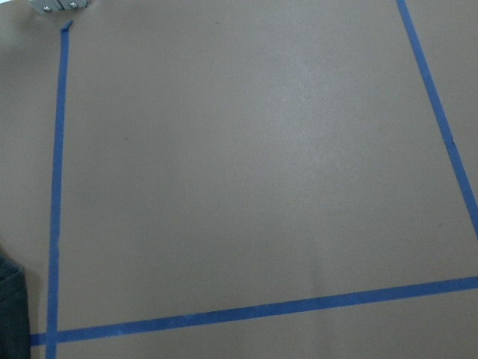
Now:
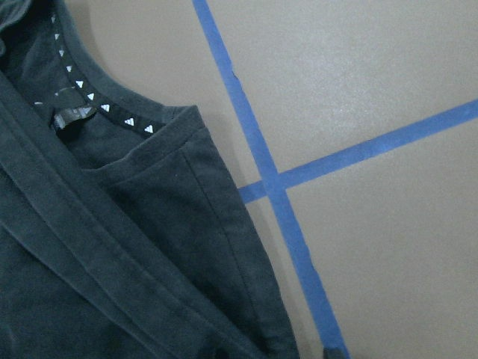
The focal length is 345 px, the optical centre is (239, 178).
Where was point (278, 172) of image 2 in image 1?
[57, 330]
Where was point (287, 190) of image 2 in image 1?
[58, 344]
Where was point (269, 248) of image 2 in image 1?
out of view
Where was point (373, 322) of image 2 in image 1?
out of view
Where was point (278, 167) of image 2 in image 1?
[58, 326]
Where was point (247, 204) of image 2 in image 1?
[33, 346]
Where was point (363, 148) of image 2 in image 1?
[110, 328]
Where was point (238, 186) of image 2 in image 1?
[32, 333]
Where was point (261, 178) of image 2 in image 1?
[46, 331]
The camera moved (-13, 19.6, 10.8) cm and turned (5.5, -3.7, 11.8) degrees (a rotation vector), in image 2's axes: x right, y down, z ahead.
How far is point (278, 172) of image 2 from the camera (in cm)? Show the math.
Same point in image 1: (57, 330)
Lens distortion: small
With the camera's turn undone = (57, 330) rotated by (-5.5, 3.7, -11.8) degrees = (114, 399)
Disparity in y = 399 - 172 = 227 px
Pixels from centre = 399 - 178 = 221 px
Depth = (focal length · move down - pixels from centre · move ahead) / disparity = (345 · 19.6 - 221 · 10.8) / 227 = (6762 - 2386.8) / 227 = 4375.2 / 227 = 19.3 cm
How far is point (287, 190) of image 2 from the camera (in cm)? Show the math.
Same point in image 1: (58, 344)
Lens distortion: small
With the camera's turn undone = (58, 344) rotated by (-5.5, 3.7, -11.8) degrees = (118, 414)
Disparity in y = 414 - 190 = 224 px
Pixels from centre = 414 - 178 = 236 px
Depth = (focal length · move down - pixels from centre · move ahead) / disparity = (345 · 19.6 - 236 · 10.8) / 224 = (6762 - 2548.8) / 224 = 4213.2 / 224 = 18.8 cm
